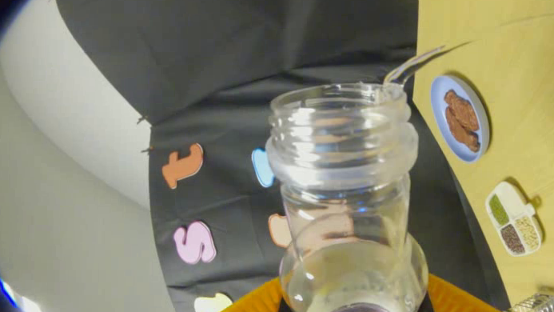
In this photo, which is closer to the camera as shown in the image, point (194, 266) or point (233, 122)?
point (194, 266)

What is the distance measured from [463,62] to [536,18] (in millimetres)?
233

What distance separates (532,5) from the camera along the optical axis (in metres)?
0.146

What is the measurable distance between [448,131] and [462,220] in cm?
32.8

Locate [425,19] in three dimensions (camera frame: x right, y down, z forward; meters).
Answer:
(0.312, -0.382, 0.465)

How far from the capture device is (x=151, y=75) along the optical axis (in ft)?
4.205

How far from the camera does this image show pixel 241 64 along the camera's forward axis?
1.184 meters

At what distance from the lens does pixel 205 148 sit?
4.214 feet

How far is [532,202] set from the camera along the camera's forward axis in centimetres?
26.0

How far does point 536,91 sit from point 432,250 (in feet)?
1.940

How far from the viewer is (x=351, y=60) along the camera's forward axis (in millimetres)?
1043

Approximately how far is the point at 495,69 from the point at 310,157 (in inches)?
16.41

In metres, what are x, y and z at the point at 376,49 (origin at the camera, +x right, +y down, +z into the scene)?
(0.395, -0.543, 0.993)

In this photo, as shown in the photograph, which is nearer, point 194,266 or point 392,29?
point 392,29

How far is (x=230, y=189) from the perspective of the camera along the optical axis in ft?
3.520

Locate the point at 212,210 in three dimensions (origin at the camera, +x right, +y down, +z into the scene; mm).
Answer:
(-287, 254, 1078)

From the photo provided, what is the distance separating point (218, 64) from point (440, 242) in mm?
1252

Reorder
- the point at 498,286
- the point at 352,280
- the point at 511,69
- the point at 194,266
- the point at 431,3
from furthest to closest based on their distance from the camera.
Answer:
the point at 194,266 > the point at 498,286 > the point at 431,3 > the point at 511,69 > the point at 352,280

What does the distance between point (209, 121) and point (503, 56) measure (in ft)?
4.236

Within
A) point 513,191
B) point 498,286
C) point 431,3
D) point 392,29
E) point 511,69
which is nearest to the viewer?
point 511,69

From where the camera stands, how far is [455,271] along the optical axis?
0.548m

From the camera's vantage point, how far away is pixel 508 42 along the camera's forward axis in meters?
0.229

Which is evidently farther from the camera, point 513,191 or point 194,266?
point 194,266
